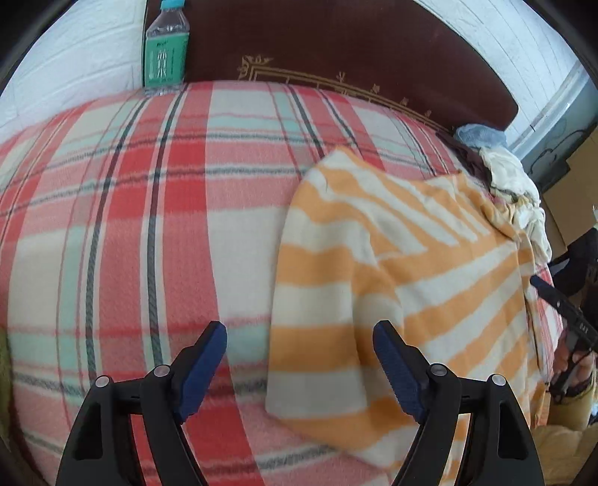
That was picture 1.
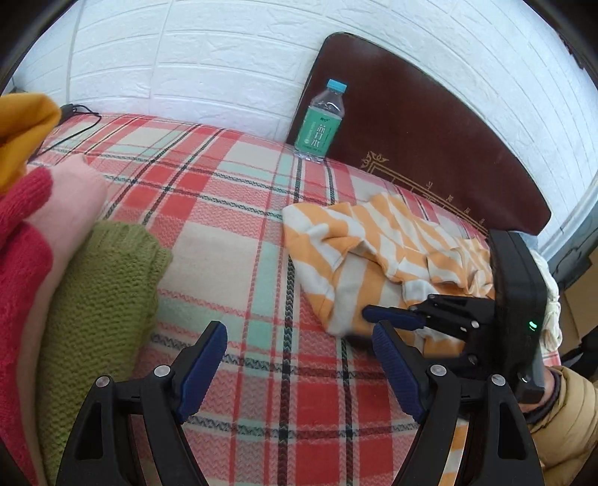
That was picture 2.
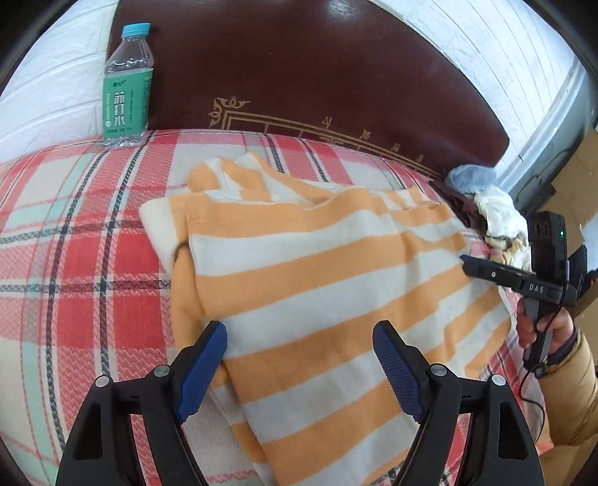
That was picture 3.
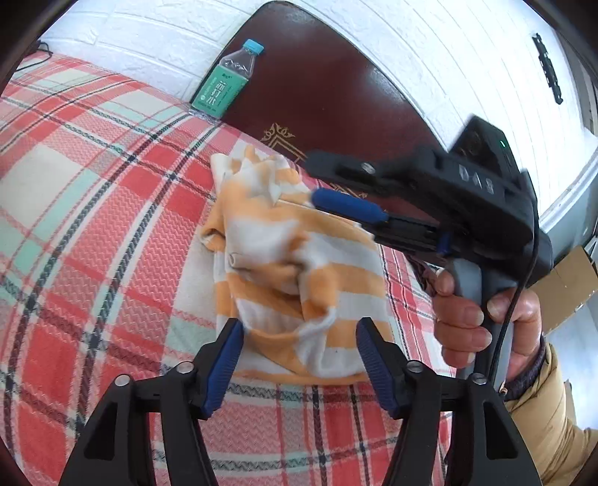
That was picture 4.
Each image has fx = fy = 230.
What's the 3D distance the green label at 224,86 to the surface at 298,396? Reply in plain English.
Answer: I get 38.0 cm.
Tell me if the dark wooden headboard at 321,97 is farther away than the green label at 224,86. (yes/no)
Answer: yes
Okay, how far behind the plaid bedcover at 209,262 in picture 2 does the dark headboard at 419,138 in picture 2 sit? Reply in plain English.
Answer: 17.7 cm farther.
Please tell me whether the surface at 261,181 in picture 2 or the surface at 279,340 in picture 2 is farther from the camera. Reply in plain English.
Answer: the surface at 261,181 in picture 2
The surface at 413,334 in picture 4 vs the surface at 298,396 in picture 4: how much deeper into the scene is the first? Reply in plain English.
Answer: Just about 17.9 cm.
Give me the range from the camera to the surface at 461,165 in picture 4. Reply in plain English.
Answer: About 7.1 cm from the camera.
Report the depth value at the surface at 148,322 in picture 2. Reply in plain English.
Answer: Its depth is about 11.4 cm.
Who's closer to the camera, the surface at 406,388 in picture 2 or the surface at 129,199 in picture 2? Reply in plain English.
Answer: The surface at 406,388 in picture 2 is closer to the camera.
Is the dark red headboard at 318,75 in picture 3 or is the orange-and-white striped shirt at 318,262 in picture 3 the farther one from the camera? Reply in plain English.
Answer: It would be the dark red headboard.
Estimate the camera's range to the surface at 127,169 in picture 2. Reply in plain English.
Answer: That's 21.9 cm.
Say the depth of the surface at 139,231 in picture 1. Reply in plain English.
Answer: Its depth is about 13.0 cm.
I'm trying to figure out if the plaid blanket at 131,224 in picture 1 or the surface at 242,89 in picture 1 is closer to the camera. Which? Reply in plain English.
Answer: It's the plaid blanket at 131,224 in picture 1.
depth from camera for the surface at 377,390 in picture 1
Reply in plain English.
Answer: Its depth is about 12.1 cm.
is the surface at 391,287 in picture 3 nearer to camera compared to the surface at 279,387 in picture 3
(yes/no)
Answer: no
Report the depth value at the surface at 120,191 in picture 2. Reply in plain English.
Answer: Roughly 19.7 cm.
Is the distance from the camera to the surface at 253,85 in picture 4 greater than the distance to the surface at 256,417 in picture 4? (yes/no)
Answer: yes
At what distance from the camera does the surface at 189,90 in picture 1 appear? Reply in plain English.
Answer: Estimated at 21.4 cm.
